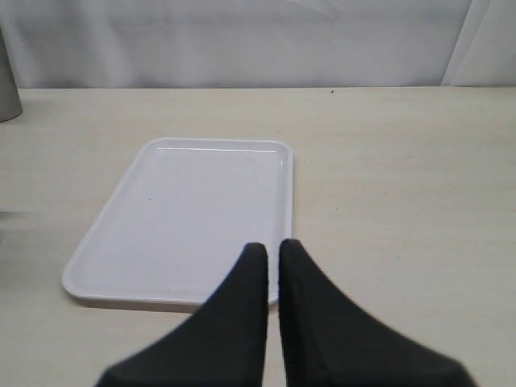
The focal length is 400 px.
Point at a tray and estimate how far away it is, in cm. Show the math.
Position in the image: (192, 199)
Opposite edges: (97, 218), (291, 225)
Apparent size = √((291 − 97)² + (225 − 218)²) = 194 px
Physical size ≈ 20.7 cm
Depth = focal length × physical size / apparent size = 400 × 20.7 / 194 = 42.7 cm
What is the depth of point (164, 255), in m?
0.39
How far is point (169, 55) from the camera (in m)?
0.71
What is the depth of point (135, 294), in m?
0.34
